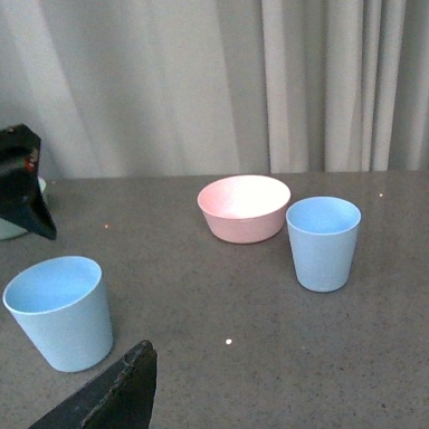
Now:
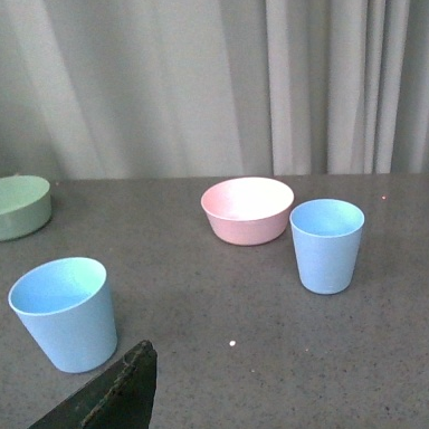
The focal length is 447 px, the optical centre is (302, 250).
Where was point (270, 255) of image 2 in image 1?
[267, 253]
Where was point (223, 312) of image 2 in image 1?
[220, 310]
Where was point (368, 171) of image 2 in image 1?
[365, 169]
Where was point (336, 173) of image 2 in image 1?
[333, 171]
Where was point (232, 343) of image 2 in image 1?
[229, 341]
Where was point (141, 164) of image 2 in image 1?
[138, 163]
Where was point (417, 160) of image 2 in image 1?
[414, 157]
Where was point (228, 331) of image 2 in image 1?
[224, 329]
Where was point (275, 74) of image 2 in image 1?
[271, 72]
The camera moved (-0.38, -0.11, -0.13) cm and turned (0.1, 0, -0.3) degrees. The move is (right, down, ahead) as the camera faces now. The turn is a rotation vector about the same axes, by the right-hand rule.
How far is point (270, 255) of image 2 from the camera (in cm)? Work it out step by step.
Match in image 1: (267, 253)
Lens distortion: small
Corrected for the turn = (267, 253) rotated by (-0.1, 0, 0.3) degrees = (267, 254)
Disparity in x = 267 - 270 = -3 px, too small to triangulate
Depth by eye ≈ 54.5 cm
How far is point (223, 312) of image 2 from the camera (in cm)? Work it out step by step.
Match in image 1: (220, 310)
Lens distortion: small
Corrected for the turn = (220, 310) rotated by (-0.1, 0, 0.3) degrees = (220, 310)
Disparity in x = 220 - 223 = -3 px, too small to triangulate
Depth by eye ≈ 45.8 cm
